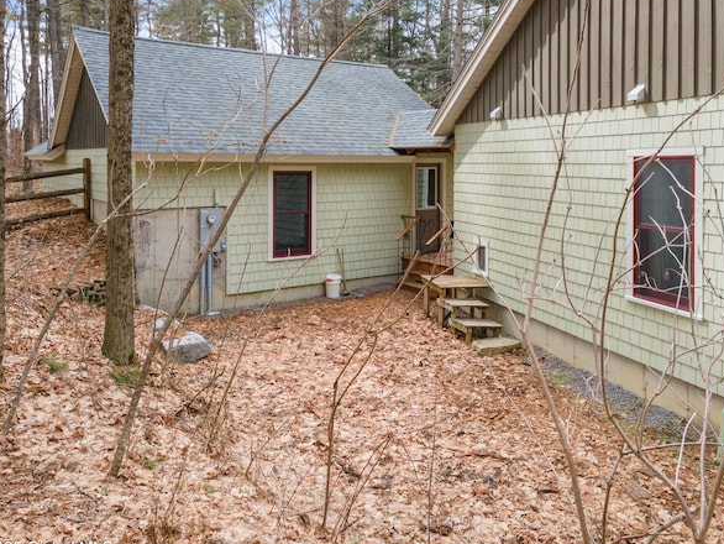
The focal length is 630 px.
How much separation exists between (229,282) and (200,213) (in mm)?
1463

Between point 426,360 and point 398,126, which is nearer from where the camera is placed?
point 426,360

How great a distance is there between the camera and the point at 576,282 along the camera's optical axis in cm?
814

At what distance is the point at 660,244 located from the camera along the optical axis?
7.08 meters

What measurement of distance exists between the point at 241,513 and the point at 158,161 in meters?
7.69

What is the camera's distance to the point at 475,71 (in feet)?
33.5

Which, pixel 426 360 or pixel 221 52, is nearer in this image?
pixel 426 360

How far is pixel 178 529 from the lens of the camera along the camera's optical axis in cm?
370

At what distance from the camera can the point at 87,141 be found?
13957 millimetres

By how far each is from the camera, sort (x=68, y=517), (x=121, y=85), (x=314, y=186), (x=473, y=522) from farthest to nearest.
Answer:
(x=314, y=186), (x=121, y=85), (x=473, y=522), (x=68, y=517)

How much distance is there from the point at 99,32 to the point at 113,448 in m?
11.3

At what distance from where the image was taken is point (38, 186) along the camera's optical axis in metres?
19.8

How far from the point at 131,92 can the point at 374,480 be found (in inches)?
189

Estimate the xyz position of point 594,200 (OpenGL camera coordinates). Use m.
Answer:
(2.99, 0.91, -8.02)

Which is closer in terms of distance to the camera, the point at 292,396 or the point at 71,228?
the point at 292,396

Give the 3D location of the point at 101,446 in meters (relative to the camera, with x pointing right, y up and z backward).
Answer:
(-1.98, -1.33, -4.77)

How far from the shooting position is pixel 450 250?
1394cm

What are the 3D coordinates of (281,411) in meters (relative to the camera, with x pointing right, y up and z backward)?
(-0.88, -1.52, -6.82)

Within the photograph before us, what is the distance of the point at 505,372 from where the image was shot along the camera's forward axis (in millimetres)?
8576

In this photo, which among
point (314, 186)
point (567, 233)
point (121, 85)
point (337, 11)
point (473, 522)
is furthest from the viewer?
point (337, 11)

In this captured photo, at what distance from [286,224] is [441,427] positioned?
7.03 metres

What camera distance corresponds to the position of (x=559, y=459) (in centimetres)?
583

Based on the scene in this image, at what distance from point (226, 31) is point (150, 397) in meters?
27.2
